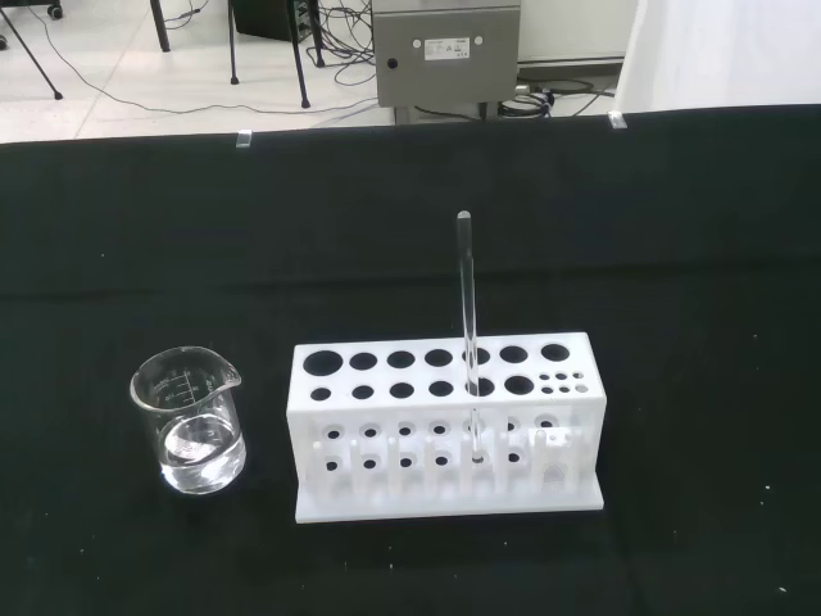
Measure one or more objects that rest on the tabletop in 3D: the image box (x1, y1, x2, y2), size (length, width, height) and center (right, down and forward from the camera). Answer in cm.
white test tube rack: [287, 334, 607, 522]; [22.4, 9.6, 9.0]; [2.7, 9.2, 59.5] cm
glass beaker: [130, 346, 246, 494]; [7.0, 7.0, 9.8]; [-16.6, 9.0, 60.3] cm

